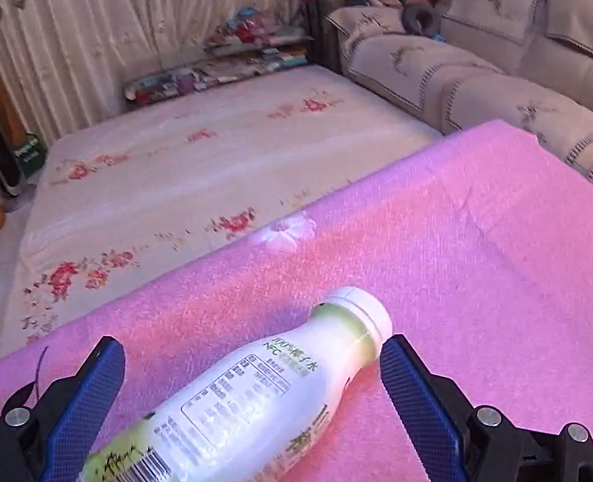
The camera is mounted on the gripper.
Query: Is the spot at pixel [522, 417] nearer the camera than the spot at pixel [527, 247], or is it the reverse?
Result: the spot at pixel [522, 417]
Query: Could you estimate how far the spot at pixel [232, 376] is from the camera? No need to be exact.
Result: 127 mm
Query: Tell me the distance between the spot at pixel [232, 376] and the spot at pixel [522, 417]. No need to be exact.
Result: 152 mm
